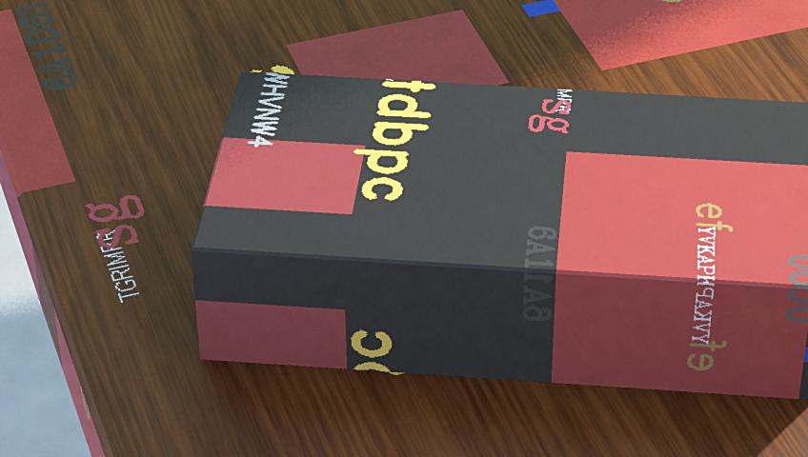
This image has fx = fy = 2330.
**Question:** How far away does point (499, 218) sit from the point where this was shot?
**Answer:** 0.662 m

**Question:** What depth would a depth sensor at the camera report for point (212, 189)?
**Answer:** 0.673 m

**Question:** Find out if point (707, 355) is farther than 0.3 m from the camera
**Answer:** yes

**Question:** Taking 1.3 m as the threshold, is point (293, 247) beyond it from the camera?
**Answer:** no

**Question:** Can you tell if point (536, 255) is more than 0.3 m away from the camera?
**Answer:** yes

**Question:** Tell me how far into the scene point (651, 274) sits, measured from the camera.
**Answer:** 0.642 m

